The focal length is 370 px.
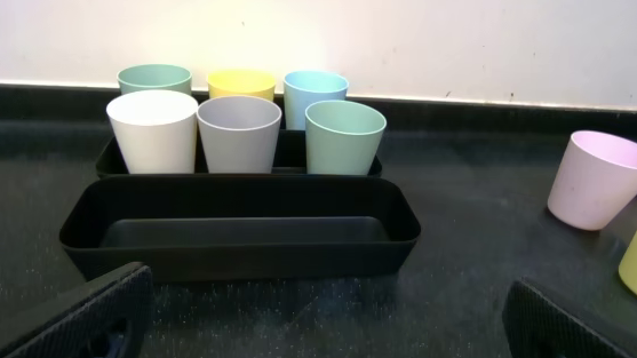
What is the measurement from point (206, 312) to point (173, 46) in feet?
1.067

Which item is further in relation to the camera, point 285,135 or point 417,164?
point 417,164

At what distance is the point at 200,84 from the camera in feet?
1.529

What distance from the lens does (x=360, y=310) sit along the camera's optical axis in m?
0.271

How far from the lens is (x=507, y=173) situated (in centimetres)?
48.5

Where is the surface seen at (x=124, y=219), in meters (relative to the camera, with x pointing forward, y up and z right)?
(0.321, -0.035, -0.171)

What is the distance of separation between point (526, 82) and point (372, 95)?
0.237 meters

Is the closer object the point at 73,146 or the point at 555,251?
the point at 555,251

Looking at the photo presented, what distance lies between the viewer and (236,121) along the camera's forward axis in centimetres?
36.5

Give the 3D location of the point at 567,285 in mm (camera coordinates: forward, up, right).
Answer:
(318, -91, 212)

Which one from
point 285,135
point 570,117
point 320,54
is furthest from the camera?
point 570,117

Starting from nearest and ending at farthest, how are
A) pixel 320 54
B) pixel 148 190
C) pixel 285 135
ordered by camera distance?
pixel 148 190, pixel 285 135, pixel 320 54

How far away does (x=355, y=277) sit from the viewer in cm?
29.6

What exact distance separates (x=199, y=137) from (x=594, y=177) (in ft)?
1.278

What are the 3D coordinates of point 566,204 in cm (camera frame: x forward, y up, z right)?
(40.0, -2.7, 26.5)

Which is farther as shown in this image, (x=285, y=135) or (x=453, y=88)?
(x=453, y=88)

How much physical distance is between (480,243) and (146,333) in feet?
0.955

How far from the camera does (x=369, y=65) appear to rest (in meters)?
0.484

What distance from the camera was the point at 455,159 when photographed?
1.646 ft

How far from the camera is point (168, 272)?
0.260m

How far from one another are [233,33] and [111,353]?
1.348 feet

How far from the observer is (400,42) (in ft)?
1.560

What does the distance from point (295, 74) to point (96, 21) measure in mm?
234
